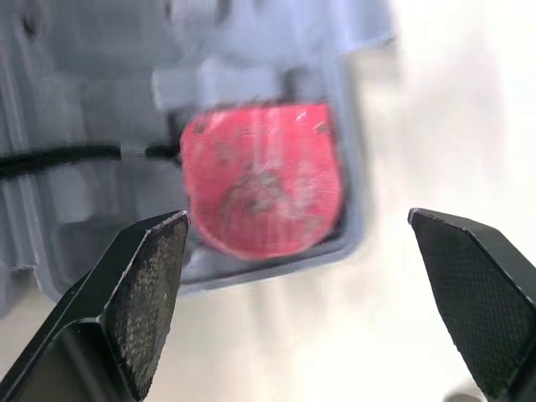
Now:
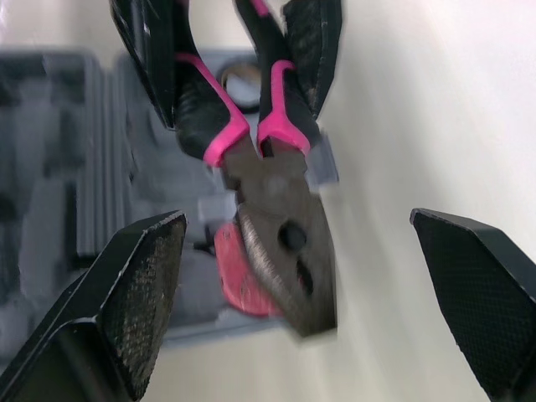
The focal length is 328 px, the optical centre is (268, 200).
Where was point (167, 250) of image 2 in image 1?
on the gripper
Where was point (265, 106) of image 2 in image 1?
out of view
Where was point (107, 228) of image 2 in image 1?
out of view
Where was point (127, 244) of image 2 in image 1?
on the gripper
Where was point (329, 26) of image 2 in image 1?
out of view
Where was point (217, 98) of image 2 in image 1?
out of view
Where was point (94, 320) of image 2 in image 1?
on the gripper
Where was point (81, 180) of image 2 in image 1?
out of view
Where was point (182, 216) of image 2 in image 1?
on the gripper
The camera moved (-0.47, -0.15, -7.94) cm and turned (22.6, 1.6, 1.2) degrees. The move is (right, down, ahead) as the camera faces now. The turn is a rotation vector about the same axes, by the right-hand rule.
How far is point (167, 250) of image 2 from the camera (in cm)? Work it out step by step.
Match in image 1: it moves with the camera, so can't triangulate
Estimated depth ≈ 8.8 cm
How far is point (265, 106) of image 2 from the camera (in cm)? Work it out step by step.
Match in image 1: out of view, so can't triangulate
Estimated depth ≈ 11.5 cm
